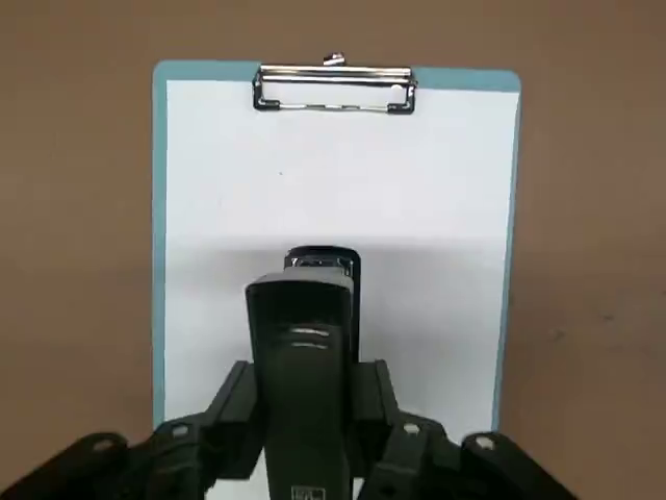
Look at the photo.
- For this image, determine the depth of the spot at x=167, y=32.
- 0.242 metres.
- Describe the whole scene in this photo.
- A blue-edged clipboard holding a white sheet lies on a brown surface, seen from above. In front of it, a black gripper holds a dark stapler over the lower part of the sheet.
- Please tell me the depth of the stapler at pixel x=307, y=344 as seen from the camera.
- 0.120 metres.
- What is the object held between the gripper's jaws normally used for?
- It is used to fasten sheets of paper together with staples.
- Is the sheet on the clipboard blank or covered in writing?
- Essentially blank
